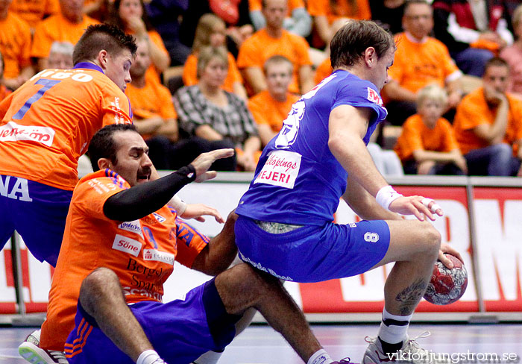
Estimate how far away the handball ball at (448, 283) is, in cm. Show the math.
Opposite edges: (455, 256), (437, 305)
True size ≈ 33.0 cm
Size in pixels = sqrt((455 - 437)^2 + (305 - 256)^2) = 52 px
Focal length ≈ 1490 px
Depth = focal length * true size / size in pixels = 1490 * 33.0 / 52 = 945.6 cm
